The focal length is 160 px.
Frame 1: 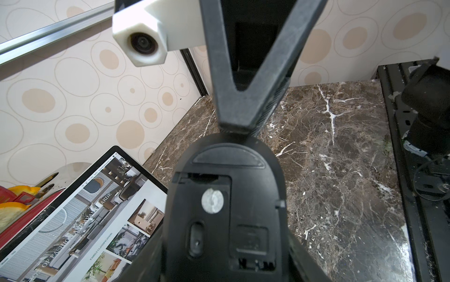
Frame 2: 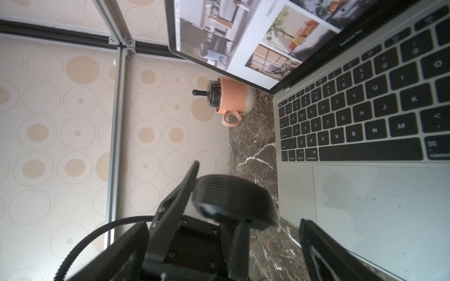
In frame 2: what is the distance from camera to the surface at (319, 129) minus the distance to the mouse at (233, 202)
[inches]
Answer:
4.4
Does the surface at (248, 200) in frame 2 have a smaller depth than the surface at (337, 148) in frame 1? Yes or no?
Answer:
Yes
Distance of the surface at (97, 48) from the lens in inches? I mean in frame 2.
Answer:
23.5
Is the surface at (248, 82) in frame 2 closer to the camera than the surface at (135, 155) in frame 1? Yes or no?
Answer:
Yes
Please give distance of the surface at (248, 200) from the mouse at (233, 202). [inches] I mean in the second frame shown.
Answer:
0.4
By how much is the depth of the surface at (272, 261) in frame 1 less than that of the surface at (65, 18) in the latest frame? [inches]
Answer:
17.8
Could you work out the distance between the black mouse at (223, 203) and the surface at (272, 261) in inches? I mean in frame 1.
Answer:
1.1
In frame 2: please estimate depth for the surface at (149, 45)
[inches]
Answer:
24.7
